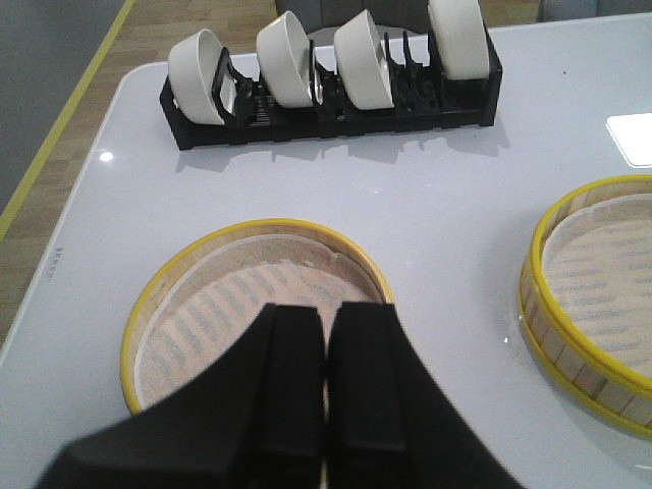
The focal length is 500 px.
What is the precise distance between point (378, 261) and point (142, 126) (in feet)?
1.296

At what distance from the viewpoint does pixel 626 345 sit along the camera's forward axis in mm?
389

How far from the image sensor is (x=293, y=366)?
0.091 m

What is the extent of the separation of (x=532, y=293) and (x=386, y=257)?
5.78 inches

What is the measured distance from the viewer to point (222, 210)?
57.2 cm

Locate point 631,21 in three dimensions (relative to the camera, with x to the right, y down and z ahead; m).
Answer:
(0.452, -0.297, 0.746)

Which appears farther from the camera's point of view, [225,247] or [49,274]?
[49,274]

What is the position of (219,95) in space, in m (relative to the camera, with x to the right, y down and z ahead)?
(-0.131, -0.155, 0.613)

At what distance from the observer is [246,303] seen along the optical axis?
1.503 feet

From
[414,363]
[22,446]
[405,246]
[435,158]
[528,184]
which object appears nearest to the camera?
[414,363]

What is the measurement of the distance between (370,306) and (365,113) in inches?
21.12

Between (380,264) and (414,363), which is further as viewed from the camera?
(380,264)

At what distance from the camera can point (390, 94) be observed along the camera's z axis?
2.013 ft

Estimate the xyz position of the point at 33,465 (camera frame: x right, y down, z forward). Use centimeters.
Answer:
(-23.6, 19.5, 40.3)

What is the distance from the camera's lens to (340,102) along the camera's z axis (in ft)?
2.111

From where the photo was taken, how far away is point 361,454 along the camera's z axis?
0.233 ft

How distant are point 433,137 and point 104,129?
0.444 m

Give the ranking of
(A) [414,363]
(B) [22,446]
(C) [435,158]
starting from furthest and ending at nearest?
1. (C) [435,158]
2. (B) [22,446]
3. (A) [414,363]

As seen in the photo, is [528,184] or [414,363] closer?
[414,363]

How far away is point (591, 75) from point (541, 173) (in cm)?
21.0

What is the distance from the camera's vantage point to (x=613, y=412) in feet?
1.209

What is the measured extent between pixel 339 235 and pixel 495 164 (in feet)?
0.781

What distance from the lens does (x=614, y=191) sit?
459 millimetres
